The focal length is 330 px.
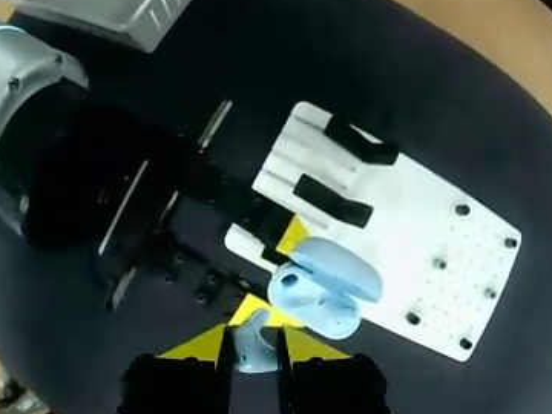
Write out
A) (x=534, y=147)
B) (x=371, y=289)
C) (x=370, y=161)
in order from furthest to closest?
(x=534, y=147)
(x=370, y=161)
(x=371, y=289)

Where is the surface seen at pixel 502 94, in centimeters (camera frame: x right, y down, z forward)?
(27.9, -14.0, 31.2)

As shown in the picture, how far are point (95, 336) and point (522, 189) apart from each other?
1.687 ft

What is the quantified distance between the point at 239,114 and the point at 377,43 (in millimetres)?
174

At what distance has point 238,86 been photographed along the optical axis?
312 mm

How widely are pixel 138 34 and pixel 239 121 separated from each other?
0.14 m

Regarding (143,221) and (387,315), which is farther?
(387,315)

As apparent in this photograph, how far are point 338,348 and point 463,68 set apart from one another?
34.6cm

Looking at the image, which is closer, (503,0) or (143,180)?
(143,180)

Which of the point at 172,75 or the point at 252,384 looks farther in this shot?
the point at 172,75

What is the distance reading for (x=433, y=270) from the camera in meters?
0.29

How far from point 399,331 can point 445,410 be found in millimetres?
136

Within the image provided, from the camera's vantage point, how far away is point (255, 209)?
0.527 ft

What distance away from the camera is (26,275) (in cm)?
29.9

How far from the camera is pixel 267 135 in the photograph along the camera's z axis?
0.31 metres

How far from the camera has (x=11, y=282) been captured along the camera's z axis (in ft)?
0.98

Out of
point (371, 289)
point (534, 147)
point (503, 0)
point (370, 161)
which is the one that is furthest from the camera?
point (503, 0)

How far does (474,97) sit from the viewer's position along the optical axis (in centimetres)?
31.1

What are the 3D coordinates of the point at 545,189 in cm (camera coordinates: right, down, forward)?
(33.8, -2.4, 30.3)

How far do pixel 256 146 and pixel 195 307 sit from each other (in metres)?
0.17

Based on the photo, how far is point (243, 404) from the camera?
0.29m

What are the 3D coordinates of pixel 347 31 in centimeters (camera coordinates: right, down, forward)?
(8.0, -19.5, 31.7)

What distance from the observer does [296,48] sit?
0.32 meters
